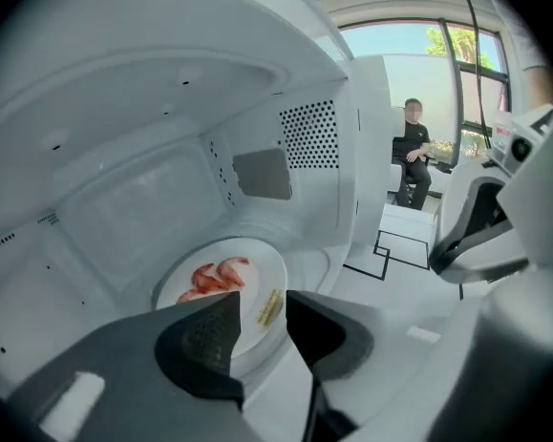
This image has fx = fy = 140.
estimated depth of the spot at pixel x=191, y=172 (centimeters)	24.1
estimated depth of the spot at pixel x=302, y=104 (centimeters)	12.3
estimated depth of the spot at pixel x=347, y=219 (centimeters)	16.2
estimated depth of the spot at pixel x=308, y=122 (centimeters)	13.1
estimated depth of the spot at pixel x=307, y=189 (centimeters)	17.5
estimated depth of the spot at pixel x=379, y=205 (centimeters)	17.0
